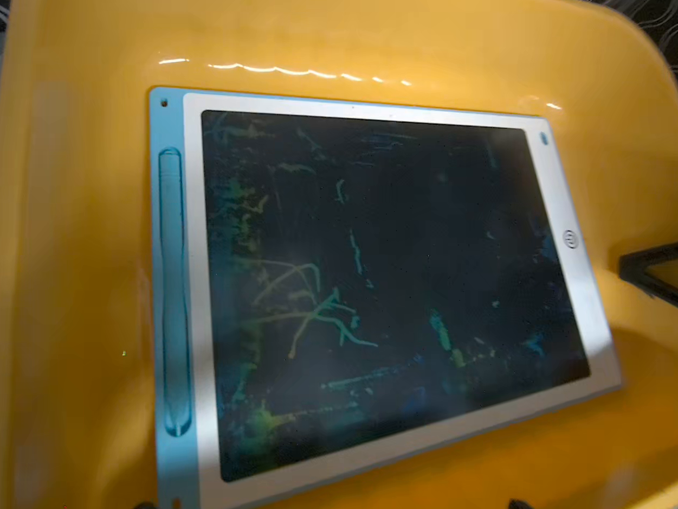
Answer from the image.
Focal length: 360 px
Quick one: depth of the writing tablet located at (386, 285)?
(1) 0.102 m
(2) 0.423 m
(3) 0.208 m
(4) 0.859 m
3
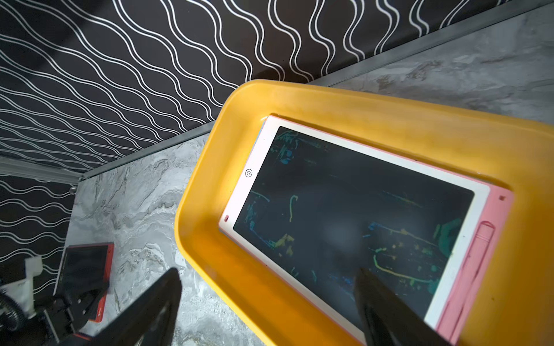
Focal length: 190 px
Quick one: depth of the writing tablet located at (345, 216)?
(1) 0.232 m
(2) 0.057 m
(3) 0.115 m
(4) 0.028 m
1
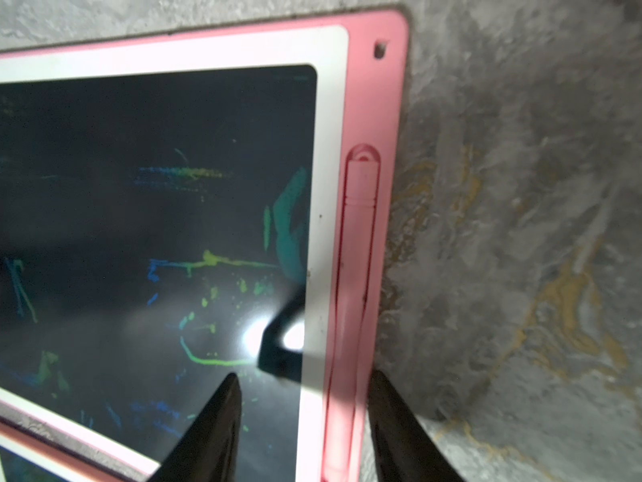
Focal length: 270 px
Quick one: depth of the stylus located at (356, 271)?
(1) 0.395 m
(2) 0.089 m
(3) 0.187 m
2
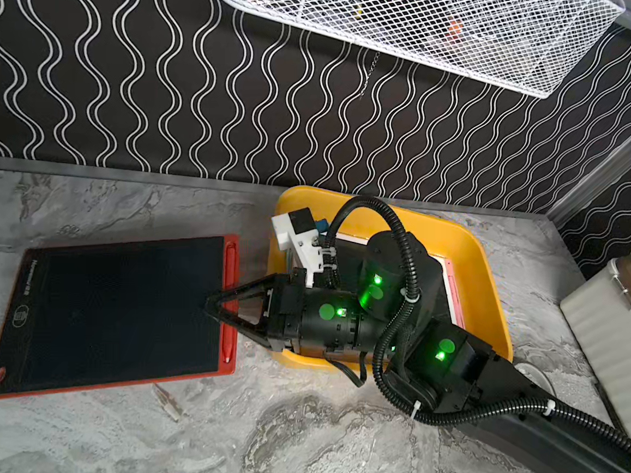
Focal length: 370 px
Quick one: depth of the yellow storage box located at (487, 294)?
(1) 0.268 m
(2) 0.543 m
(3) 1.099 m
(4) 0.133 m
2
